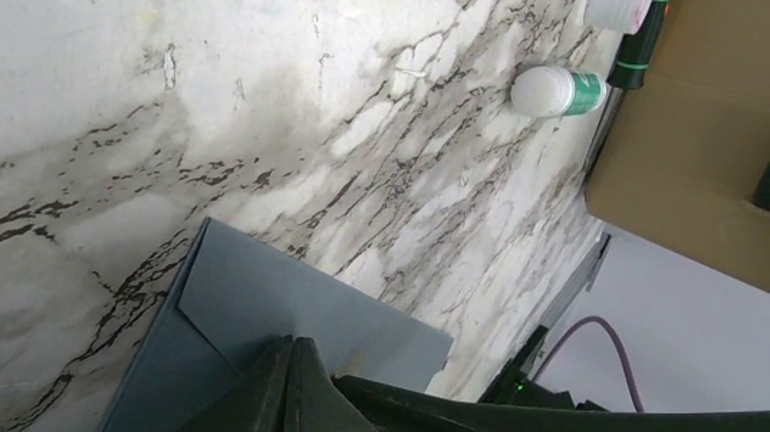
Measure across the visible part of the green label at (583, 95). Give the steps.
Real size: about 1.5 cm
Edges: (581, 112), (588, 74)
Apparent size = sqrt((588 - 581)^2 + (112 - 74)^2) = 39 px
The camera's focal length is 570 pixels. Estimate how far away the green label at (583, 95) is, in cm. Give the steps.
Distance = focal length * real size / apparent size = 570 * 1.5 / 39 = 21.9 cm
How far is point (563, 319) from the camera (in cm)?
75.0
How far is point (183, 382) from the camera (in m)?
0.124
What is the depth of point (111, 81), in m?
0.078
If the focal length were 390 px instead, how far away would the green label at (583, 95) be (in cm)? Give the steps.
Distance = focal length * real size / apparent size = 390 * 1.5 / 39 = 15.0 cm
